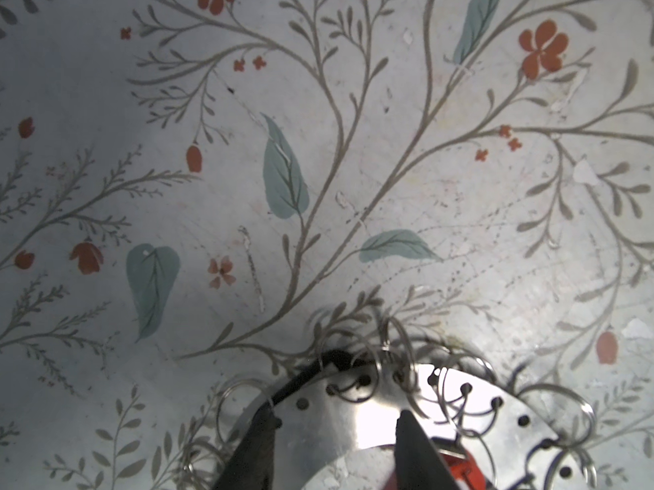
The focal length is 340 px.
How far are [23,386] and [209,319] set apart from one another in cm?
7.9

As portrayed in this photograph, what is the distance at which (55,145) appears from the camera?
4.72 inches

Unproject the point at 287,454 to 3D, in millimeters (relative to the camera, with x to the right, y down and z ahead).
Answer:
(-14, 71, 124)

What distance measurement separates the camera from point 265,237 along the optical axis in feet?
0.385

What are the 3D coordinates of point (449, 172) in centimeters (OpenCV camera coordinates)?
(4.1, -2.2, 11.0)

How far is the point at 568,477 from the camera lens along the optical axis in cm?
11.8

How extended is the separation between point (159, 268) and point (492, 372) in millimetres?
122

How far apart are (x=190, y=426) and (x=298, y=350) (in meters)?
0.050

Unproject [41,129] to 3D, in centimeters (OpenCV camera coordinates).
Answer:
(-10.1, -3.8, 12.0)

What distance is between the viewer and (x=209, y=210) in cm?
11.8

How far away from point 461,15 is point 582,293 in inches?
3.69

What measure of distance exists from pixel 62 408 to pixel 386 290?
13.1cm

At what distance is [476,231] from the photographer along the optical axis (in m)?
0.112

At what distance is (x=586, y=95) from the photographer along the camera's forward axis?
4.10 inches

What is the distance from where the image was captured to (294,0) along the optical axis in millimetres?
108

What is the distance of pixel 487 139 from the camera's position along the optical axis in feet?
0.354

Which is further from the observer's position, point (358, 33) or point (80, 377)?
point (80, 377)

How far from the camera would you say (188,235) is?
0.120 metres

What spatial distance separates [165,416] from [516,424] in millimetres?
127
